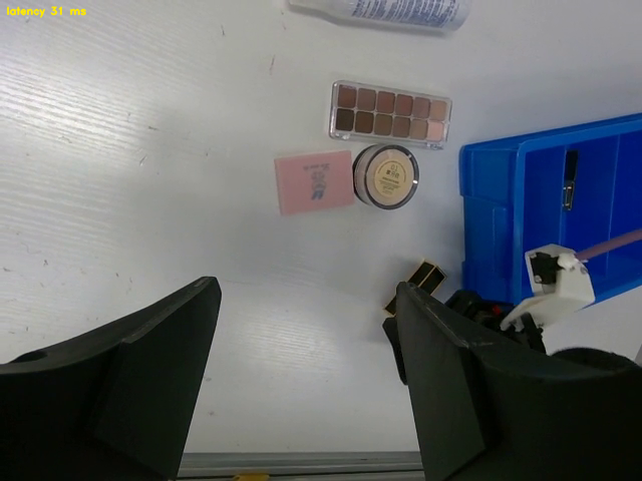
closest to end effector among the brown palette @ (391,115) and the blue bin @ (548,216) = the brown palette
